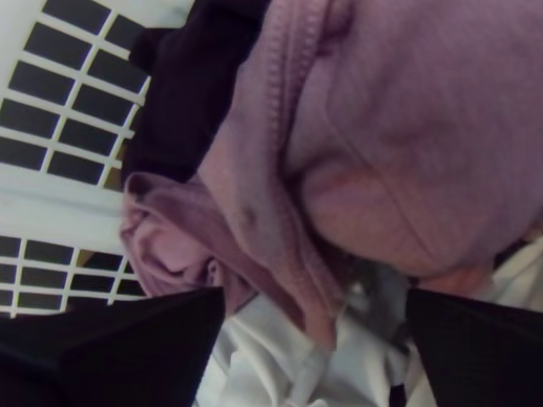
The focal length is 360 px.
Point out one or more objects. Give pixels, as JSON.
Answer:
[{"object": "bunched mauve cloth", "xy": [445, 92]}]

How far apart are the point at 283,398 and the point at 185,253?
0.258ft

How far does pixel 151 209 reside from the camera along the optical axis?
15.4 centimetres

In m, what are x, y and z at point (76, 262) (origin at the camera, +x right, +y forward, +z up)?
(-0.137, 0.224, -0.040)

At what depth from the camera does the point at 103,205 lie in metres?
0.22

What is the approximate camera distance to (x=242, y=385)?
6.02 inches

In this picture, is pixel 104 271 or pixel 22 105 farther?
pixel 104 271

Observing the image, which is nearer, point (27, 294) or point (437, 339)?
point (437, 339)

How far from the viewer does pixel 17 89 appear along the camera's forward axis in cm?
14.8

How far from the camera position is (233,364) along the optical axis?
159 millimetres

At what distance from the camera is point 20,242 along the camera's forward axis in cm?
19.0

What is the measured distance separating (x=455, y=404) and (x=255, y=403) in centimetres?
9.8

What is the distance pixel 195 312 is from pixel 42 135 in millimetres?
147

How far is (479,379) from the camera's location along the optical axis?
6.5 centimetres

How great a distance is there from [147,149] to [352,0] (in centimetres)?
11.9

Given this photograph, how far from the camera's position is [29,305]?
0.694 feet

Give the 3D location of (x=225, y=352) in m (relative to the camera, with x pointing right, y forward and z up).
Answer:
(-0.024, 0.165, -0.072)

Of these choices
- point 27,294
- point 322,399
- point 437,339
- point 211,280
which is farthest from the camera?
point 27,294
